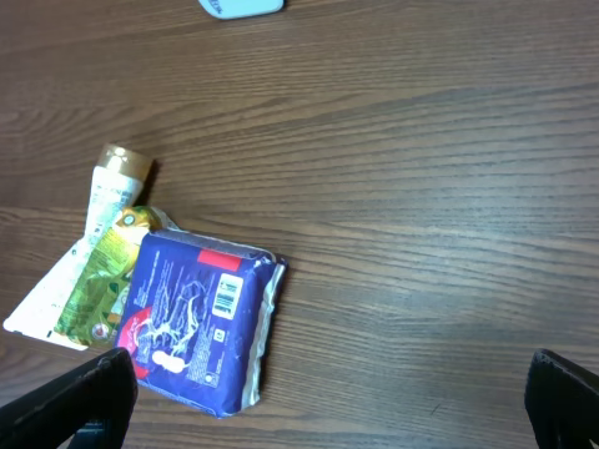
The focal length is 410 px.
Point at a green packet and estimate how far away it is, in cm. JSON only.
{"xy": [89, 319], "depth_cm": 35.8}
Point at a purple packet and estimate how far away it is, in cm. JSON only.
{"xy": [205, 282], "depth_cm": 32.2}
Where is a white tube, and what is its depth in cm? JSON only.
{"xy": [122, 167], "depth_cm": 39.0}
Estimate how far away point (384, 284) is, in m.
0.336
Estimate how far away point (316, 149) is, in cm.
37.5
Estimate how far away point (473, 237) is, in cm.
32.1
